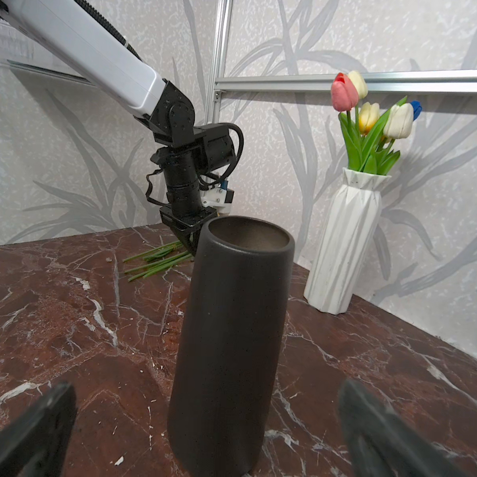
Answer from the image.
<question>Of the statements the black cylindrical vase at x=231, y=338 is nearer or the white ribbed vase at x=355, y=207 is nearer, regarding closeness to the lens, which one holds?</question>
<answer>The black cylindrical vase is nearer</answer>
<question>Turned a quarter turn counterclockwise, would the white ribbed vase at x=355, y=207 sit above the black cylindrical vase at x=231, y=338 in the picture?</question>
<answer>Yes</answer>
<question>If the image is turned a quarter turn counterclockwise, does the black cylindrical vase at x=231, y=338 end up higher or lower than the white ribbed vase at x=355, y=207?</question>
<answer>Lower</answer>
